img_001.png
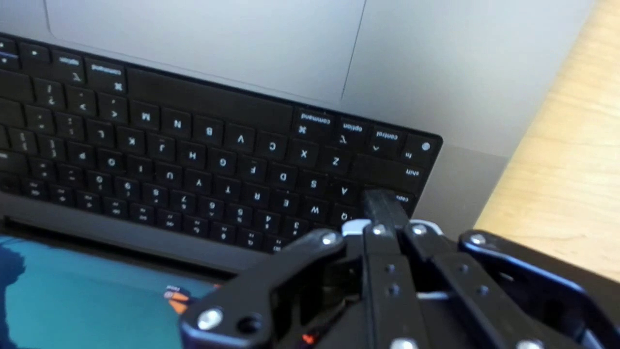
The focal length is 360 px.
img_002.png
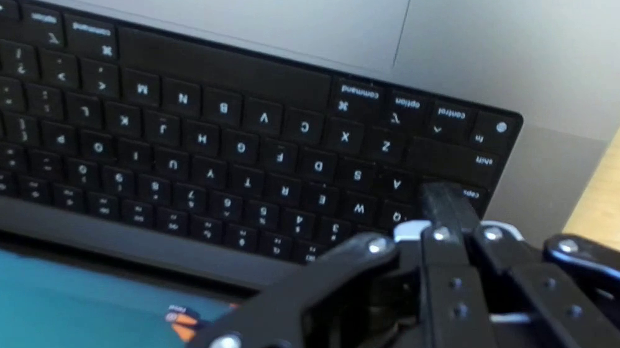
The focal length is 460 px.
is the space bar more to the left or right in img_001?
Left.
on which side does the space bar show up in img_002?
Left.
